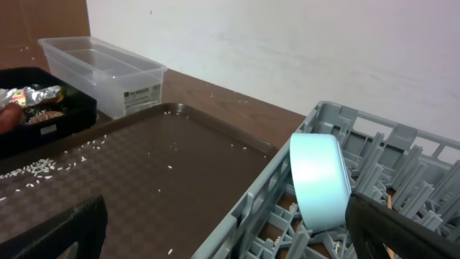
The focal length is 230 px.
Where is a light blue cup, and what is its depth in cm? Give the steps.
Position in the image: (320, 177)
Edge pixels: (309, 134), (331, 226)
Apparent span = √((331 − 309)² + (226 − 134)²) = 95 px
Real span ≈ 9.9 cm
Distance = focal length × real span / apparent span = 230 × 9.9 / 95 = 24.0 cm
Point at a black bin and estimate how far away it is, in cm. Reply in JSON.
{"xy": [29, 136], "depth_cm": 35.3}
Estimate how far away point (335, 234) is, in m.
0.28
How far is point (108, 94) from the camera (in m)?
0.44
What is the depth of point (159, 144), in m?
0.42
